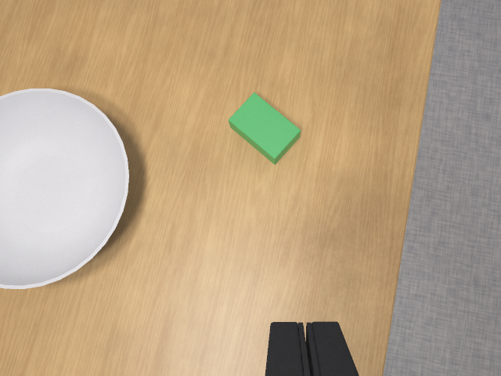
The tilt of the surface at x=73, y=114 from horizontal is 51°.
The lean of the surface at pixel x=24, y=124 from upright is 46°.
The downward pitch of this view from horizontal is 77°.
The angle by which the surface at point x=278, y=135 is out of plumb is 90°.
